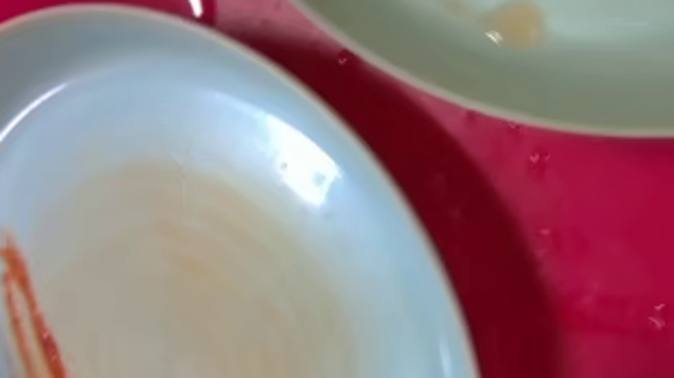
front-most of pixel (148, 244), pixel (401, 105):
Pixel (401, 105)
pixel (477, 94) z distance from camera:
0.131 m
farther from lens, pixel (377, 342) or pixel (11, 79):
Pixel (11, 79)
